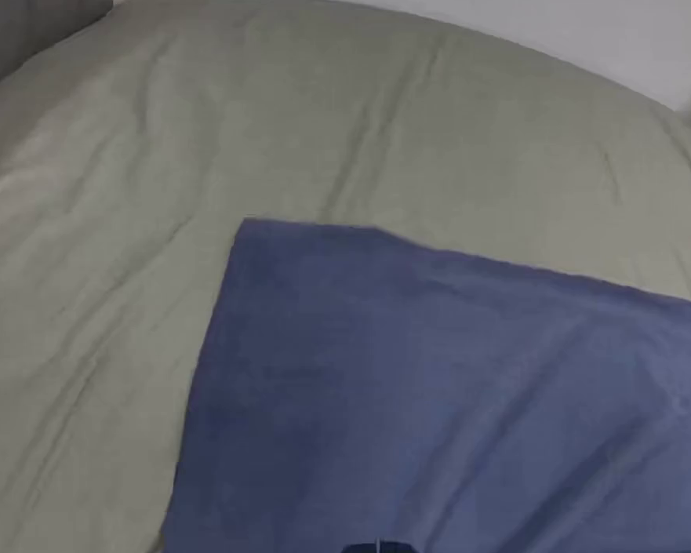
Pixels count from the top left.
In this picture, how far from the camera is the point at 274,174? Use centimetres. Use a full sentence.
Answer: The estimated depth of the point at 274,174 from the camera is 36.1 cm.
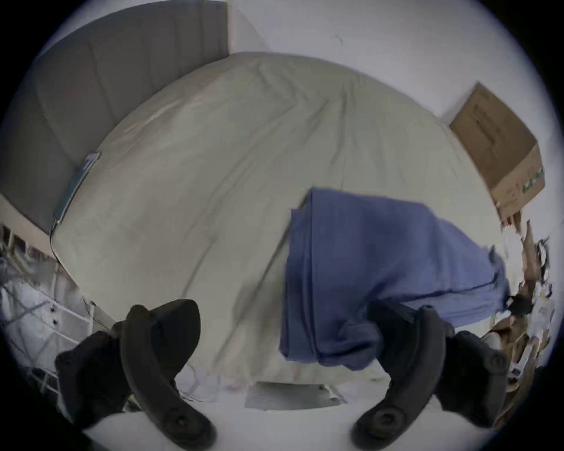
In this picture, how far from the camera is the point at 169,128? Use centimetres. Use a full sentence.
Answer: The estimated depth of the point at 169,128 from the camera is 20.8 cm.
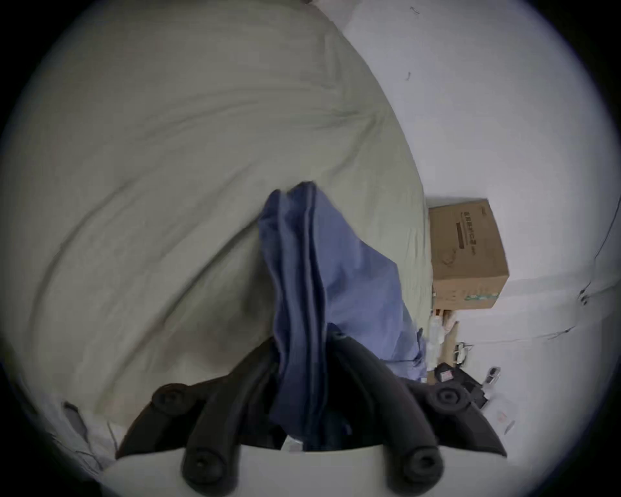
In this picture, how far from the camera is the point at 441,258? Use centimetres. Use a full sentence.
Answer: The estimated depth of the point at 441,258 from the camera is 92.6 cm.
